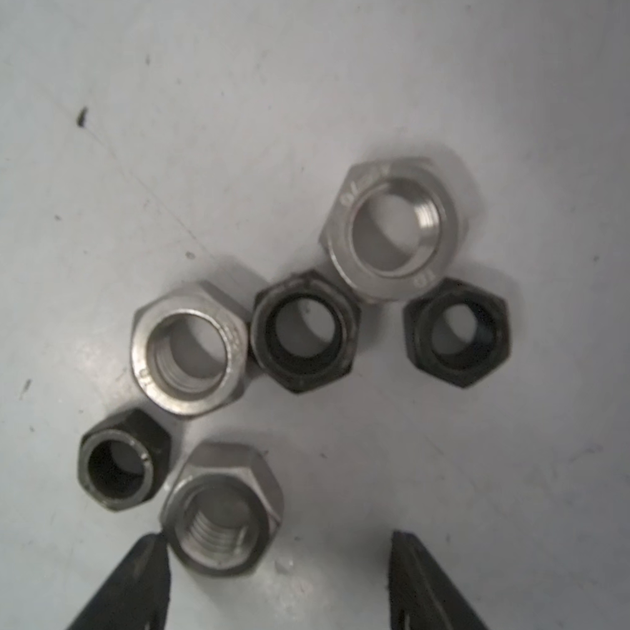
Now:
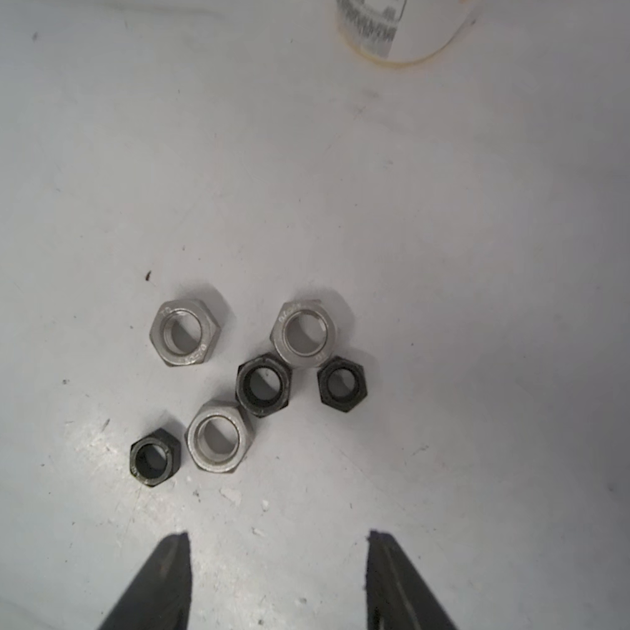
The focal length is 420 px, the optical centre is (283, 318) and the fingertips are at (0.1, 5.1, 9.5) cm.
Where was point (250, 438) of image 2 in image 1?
[276, 423]
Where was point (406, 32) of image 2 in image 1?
out of view
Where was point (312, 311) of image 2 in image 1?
[411, 182]
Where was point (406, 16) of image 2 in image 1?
out of view
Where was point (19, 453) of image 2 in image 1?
out of view
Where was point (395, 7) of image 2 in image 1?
out of view
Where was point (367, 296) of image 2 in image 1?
[516, 161]
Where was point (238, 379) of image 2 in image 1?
[256, 319]
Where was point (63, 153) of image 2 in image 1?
out of view
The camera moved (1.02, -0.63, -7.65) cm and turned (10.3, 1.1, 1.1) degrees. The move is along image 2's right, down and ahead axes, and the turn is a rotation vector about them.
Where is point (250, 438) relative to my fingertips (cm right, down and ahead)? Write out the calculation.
Match in image 1: (276, 423)
Lens distortion: small
With the camera's turn undone = (276, 423) rotated by (-10.3, -1.1, -1.1) degrees = (270, 508)
Shift in y = 508 − 438 = 70 px
Pixels from centre = 508 − 318 = 190 px
Depth = (focal length × move down − pixels from centre × move ahead) ÷ shift = (420 × (-0.63) − 190 × (-7.65)) ÷ 70 = (-264.6 − (-1453.5)) ÷ 70 = 1188.9 ÷ 70 = 17.0 cm
Right of the camera ≈ -1.3 cm
Down from the camera ≈ 4.5 cm
Offset = (right, down, depth) − fingertips = (-1.3, 4.5, 17.0) − (0.1, 5.1, 9.5) = (-1.4, -0.6, 7.5) cm
If I closed now, would that point be between the fingertips? no
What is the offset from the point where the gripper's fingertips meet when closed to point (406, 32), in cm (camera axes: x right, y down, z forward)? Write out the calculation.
Match in image 1: out of view, so can't triangulate
Estimated depth ≈ 14.8 cm
Right of the camera ≈ 4.3 cm
Down from the camera ≈ -9.4 cm
Offset = (right, down, depth) − fingertips = (4.3, -9.4, 14.8) − (0.1, 5.1, 9.5) = (4.2, -14.5, 5.3) cm
If I closed now, would that point be between the fingertips? no
